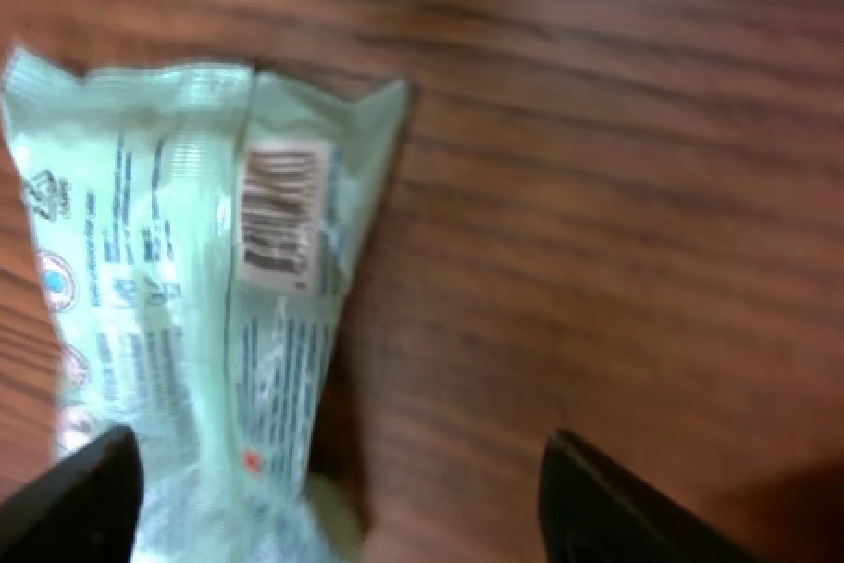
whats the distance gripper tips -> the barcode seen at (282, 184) Something like 0.056 metres.
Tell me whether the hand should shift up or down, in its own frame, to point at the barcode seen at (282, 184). Move the gripper up.
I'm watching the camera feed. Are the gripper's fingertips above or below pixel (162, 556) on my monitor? In the shot, the gripper's fingertips are above pixel (162, 556).
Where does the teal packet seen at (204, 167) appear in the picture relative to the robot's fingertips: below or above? The teal packet seen at (204, 167) appears above the robot's fingertips in the picture.
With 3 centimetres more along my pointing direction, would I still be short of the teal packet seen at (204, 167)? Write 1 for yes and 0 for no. 1
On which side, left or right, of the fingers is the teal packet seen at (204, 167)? Should be left.
